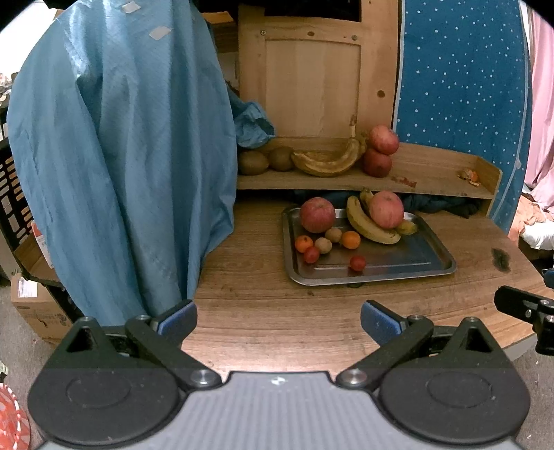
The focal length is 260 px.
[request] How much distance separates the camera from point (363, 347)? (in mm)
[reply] ~279 millimeters.
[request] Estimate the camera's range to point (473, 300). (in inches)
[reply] ~12.6 inches.
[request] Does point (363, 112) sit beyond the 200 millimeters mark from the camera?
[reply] Yes.
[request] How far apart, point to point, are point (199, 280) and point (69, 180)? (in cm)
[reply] ~23.4 centimeters.
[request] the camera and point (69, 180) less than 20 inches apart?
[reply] Yes.
